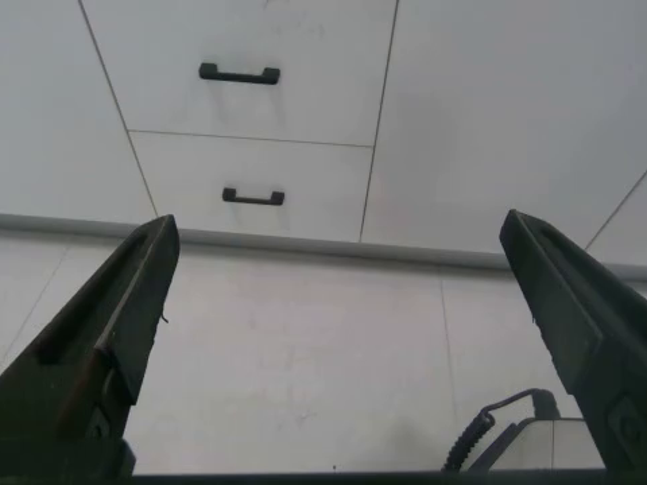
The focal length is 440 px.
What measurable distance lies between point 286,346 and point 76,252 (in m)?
0.475

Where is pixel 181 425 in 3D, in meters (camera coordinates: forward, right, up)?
(0.688, -0.228, -0.292)

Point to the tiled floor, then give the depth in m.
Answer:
(283, 364), 0.760 m

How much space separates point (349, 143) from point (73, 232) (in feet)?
2.064

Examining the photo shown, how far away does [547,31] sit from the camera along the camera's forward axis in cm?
50.2

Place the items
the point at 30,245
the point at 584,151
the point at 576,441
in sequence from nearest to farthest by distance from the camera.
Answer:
the point at 576,441 < the point at 584,151 < the point at 30,245

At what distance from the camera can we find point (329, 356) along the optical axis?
2.539ft

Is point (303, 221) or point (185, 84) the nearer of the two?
point (185, 84)

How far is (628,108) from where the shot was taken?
1.868 feet

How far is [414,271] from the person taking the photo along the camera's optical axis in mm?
896

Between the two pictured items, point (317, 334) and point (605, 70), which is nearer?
point (605, 70)

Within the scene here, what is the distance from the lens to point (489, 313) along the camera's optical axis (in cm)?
84.8

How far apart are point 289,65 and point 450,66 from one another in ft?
0.651

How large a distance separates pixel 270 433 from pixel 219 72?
54.0 centimetres

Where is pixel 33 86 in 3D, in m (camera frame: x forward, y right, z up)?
(0.586, -0.399, 0.214)

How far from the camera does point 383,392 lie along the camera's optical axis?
29.18 inches

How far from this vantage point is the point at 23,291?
0.810 meters

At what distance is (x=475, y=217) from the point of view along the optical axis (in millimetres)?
737
